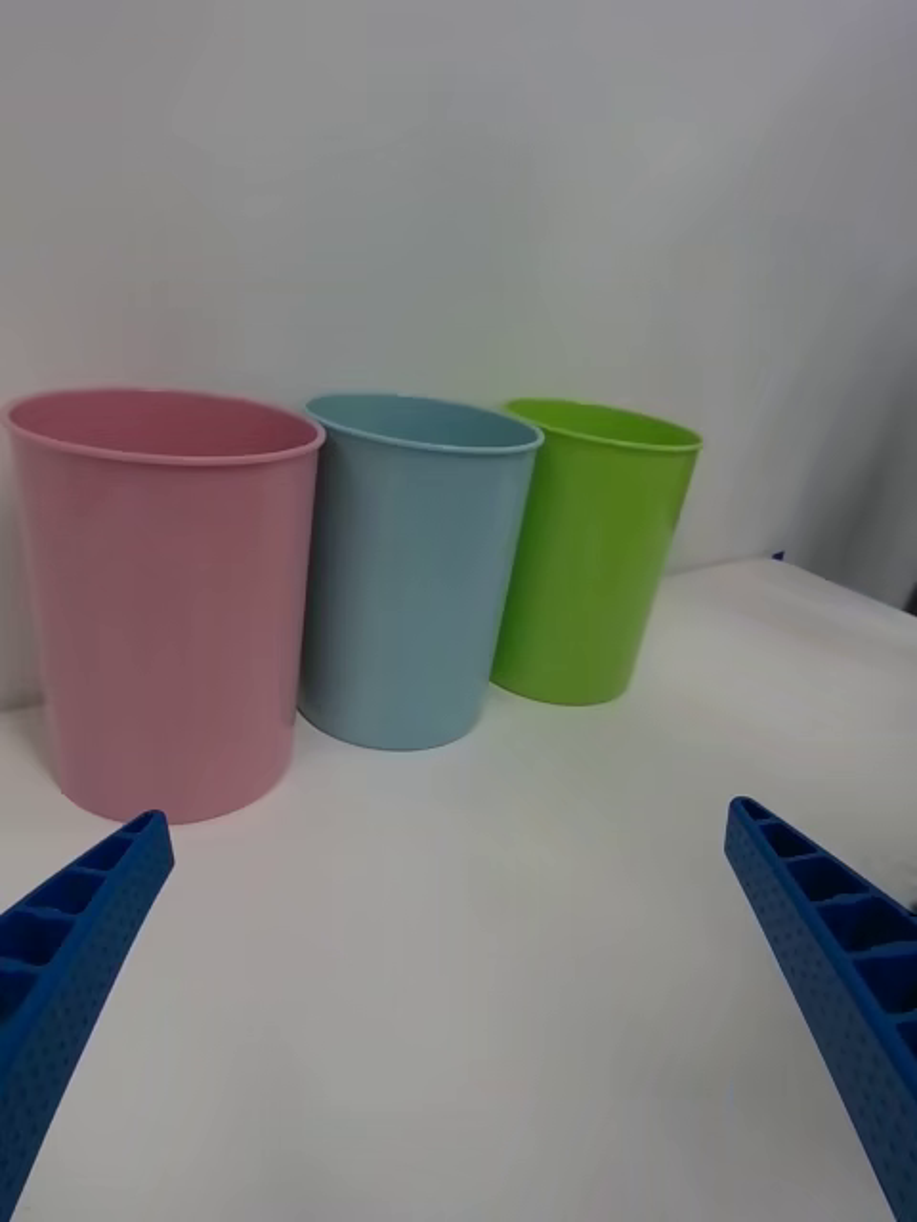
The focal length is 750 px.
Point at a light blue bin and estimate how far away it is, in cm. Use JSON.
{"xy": [415, 537], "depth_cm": 46.7}
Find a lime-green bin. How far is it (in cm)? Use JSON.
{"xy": [602, 510], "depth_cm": 55.6}
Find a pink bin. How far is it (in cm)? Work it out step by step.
Pixel: (167, 575)
Endpoints: (32, 601), (303, 611)
Size in pixels = sqrt((303 - 32)^2 + (611 - 601)^2) = 271 px
Physical size: about 14.4 cm
Distance = focal length * physical size / size in pixels = 750 * 14.4 / 271 = 39.9 cm
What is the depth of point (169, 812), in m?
0.43
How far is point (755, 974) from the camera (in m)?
0.40
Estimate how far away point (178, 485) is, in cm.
36.0
